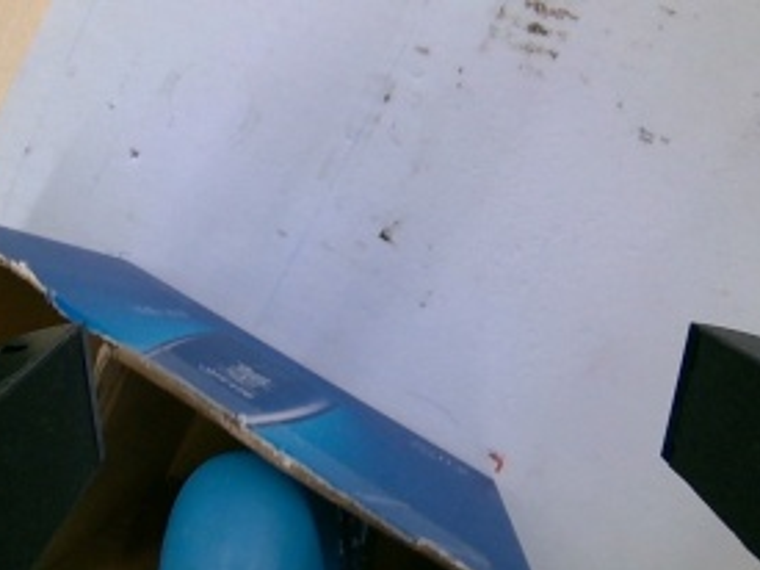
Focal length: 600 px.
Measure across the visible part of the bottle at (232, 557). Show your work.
True span ≈ 5.7 cm
Edge pixels: (161, 557), (346, 557)
Span in the image = 346 − 161 = 185 px
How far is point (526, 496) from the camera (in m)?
0.32
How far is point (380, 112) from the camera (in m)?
0.33
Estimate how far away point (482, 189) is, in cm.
32.3
